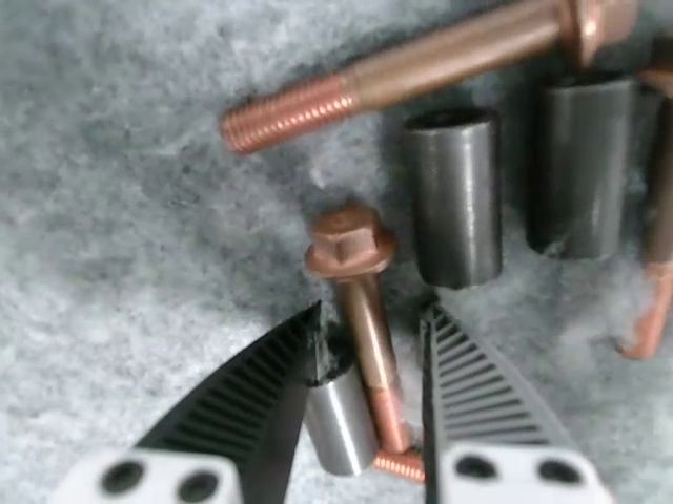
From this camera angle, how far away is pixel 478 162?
88mm

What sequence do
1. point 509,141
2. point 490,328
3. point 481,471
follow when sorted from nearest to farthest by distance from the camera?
1. point 481,471
2. point 509,141
3. point 490,328

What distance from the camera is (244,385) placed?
97mm

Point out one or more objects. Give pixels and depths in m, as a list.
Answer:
- grey bench [127,210]: 0.105 m
- long bolt [421,68]: 0.083 m
- short sleeve [339,425]: 0.117 m
- copper bolt [358,285]: 0.105 m

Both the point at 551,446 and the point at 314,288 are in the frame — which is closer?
the point at 551,446

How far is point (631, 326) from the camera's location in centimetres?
11.1

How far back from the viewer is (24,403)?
14.1cm

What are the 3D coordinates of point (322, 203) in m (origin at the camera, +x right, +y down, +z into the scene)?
(-0.003, -0.011, 0.101)

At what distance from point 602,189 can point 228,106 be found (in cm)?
7.2

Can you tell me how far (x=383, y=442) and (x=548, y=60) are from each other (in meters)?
0.099

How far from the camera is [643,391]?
0.121 metres

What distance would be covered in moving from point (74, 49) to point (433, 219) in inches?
2.94

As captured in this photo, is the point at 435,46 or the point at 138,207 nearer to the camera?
the point at 435,46

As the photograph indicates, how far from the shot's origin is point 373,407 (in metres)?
0.122

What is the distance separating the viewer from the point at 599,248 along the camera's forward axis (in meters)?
0.093

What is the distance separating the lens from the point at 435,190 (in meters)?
0.091

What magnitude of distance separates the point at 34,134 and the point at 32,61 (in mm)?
15

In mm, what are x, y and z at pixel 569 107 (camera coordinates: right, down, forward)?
(41, -25, 83)
